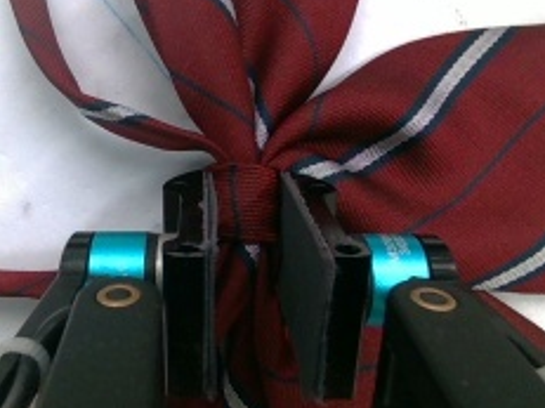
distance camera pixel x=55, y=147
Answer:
Estimated at 11.3 centimeters.
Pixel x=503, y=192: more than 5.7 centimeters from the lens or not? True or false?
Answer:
True.
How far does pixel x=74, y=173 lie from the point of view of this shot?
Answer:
That's 11.4 centimeters.
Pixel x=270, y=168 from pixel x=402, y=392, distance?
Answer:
Around 4.1 centimeters.
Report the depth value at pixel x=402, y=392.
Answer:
Depth: 7.2 centimeters.
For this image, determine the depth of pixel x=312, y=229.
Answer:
The depth is 8.0 centimeters.
